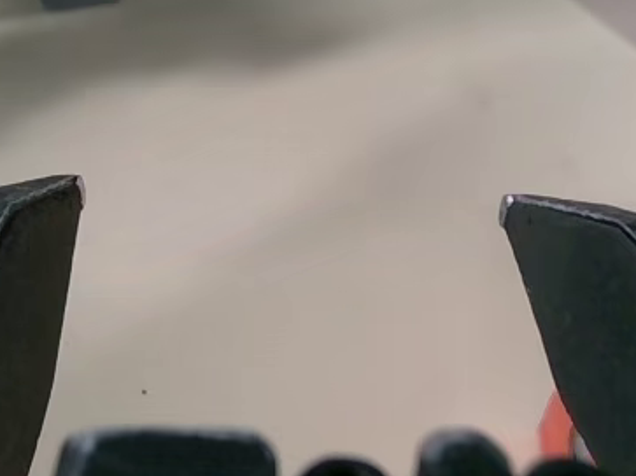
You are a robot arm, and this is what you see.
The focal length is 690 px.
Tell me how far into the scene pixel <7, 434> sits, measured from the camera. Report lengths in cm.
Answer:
Approximately 6.9 centimetres.
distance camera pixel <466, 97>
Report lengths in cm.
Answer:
Approximately 30.9 centimetres.
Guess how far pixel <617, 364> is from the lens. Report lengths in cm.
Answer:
Approximately 8.2 centimetres.
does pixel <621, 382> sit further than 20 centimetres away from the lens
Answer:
Nope.
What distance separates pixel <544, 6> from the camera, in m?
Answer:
Approximately 0.344 metres.
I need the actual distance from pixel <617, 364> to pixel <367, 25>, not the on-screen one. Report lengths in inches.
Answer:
Approximately 11.1 inches.
